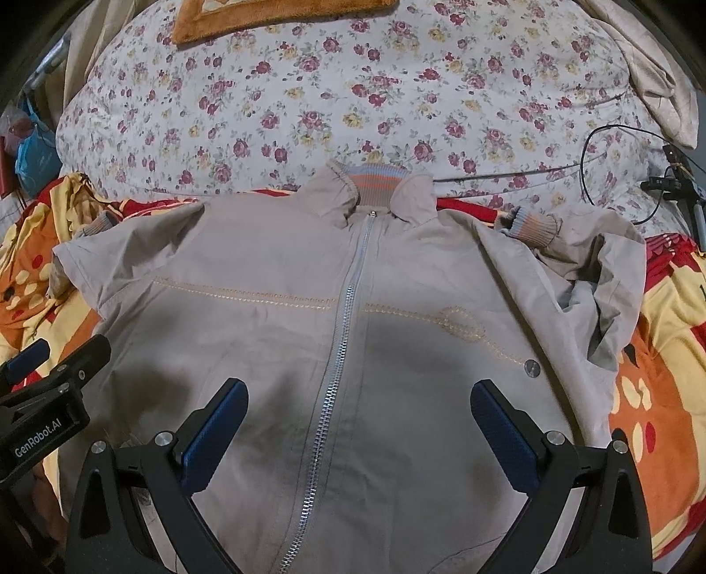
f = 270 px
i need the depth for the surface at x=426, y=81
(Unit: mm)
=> Maybe 292 millimeters.
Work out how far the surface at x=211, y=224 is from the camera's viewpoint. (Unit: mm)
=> It's about 268 millimeters away.
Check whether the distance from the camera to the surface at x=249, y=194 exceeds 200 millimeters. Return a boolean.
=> true
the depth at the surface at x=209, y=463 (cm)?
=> About 7.0 centimeters.
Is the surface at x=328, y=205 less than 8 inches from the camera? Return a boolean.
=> false
